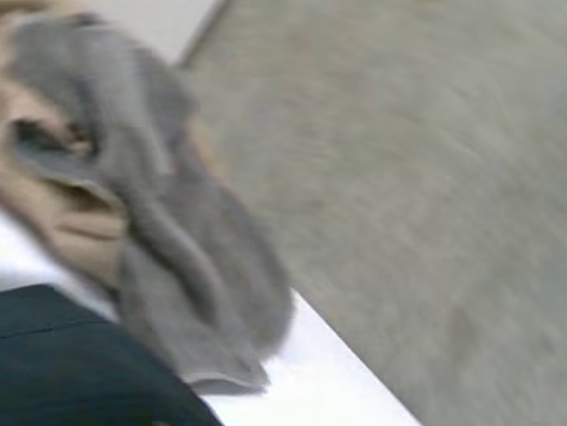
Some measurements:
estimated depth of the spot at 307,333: 0.692 m
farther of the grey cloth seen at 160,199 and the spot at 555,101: The spot at 555,101
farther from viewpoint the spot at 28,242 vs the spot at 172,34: The spot at 172,34
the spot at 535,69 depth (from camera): 0.676 m
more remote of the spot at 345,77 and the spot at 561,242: The spot at 345,77
